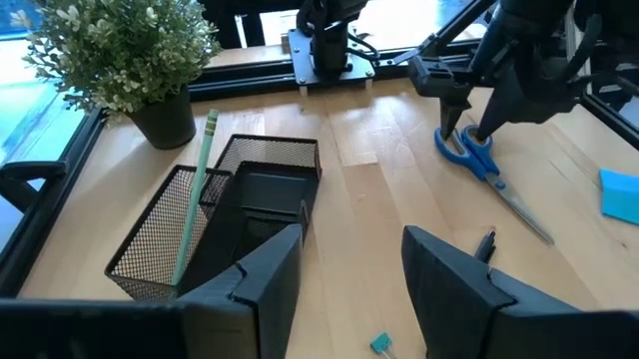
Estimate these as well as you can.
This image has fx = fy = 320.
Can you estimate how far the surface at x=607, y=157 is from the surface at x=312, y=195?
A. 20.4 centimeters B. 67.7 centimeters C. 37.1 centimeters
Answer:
C
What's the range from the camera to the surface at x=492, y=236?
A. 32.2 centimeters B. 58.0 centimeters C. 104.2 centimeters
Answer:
A
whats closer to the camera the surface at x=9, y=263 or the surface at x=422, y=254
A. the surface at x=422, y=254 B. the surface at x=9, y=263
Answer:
A
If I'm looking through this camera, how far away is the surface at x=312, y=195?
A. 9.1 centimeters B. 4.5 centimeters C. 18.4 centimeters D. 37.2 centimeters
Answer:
D
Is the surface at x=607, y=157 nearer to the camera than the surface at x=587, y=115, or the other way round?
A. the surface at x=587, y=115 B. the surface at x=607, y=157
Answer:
B
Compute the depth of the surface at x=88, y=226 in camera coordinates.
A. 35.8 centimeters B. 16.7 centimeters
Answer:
A
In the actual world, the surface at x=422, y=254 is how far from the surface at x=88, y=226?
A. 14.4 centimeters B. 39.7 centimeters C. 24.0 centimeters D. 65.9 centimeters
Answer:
B
